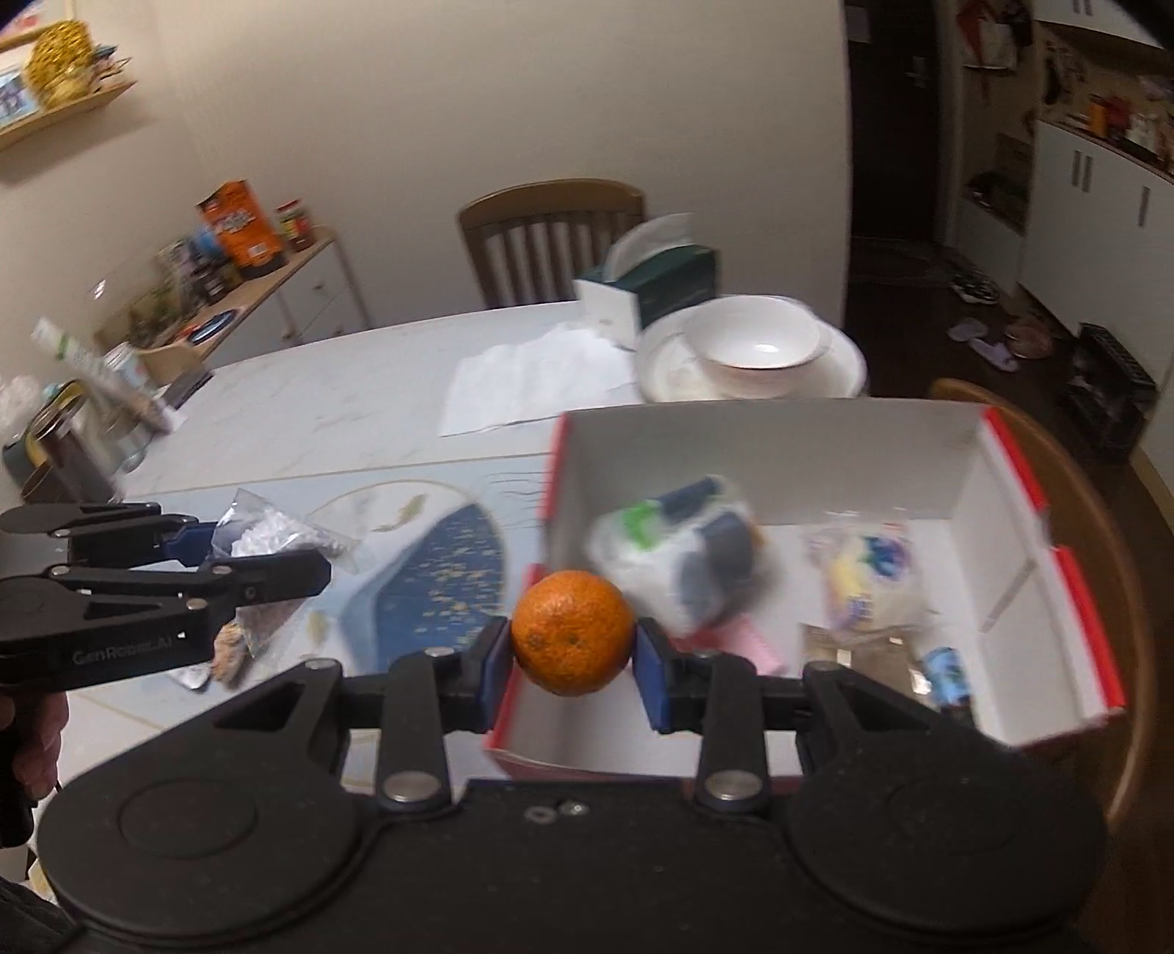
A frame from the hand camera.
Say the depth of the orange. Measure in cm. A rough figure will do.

13 cm

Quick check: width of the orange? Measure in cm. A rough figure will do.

3 cm

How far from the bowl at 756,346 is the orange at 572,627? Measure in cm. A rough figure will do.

37 cm

